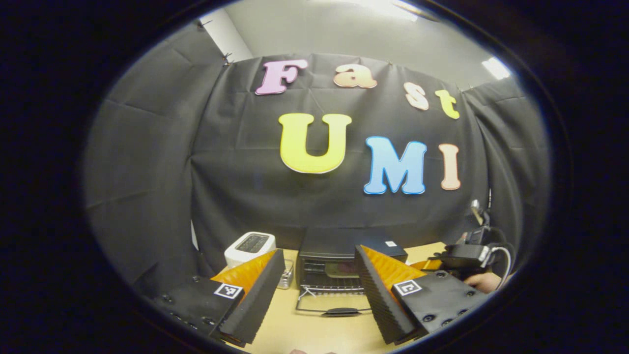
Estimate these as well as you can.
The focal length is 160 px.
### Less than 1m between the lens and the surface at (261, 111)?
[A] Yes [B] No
[A]

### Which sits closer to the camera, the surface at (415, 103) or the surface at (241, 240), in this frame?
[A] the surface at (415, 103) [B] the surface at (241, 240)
[B]

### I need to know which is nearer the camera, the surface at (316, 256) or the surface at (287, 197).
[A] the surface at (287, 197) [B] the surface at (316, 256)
[B]

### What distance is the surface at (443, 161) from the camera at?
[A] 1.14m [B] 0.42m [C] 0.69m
[C]

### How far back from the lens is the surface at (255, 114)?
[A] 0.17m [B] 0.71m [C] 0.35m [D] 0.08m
[B]

